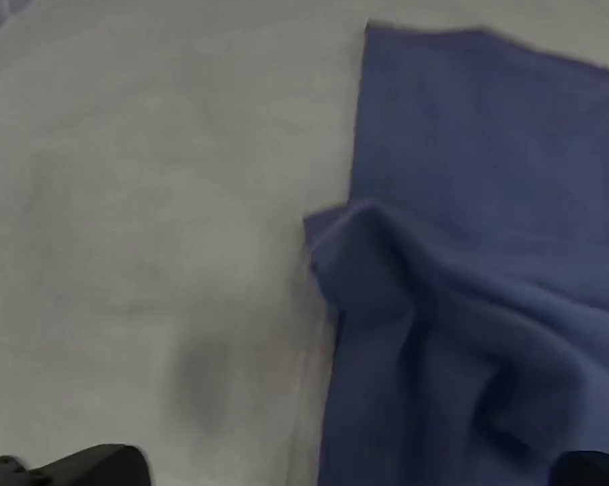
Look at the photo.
What distance separates point [323, 413] from the camera?
1: 42 mm
2: 78 mm
3: 23 mm
4: 144 mm
4
Which of point [473, 225] and point [119, 19] is at the greater distance from the camera?
1: point [119, 19]
2: point [473, 225]
1
For this image, determine the depth of point [411, 55].
1: 532 mm
2: 2449 mm
3: 248 mm
4: 1141 mm
3
Can you tell if point [283, 245] is closer to the camera than point [418, 428]?
1: No
2: Yes
1
Looking at this photo, what's the depth of point [156, 188]?
1: 213 mm
2: 467 mm
1
Please estimate how far point [119, 19] lies from point [418, 428].
1: 4285 mm
2: 2034 mm
3: 966 mm
4: 459 mm
4
